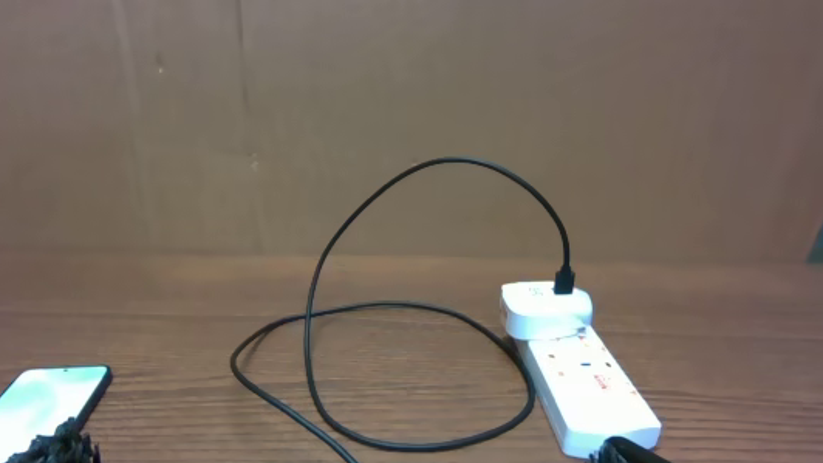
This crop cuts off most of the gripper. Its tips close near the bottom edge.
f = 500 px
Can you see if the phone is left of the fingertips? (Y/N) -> Y
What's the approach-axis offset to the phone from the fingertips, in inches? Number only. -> 9.4
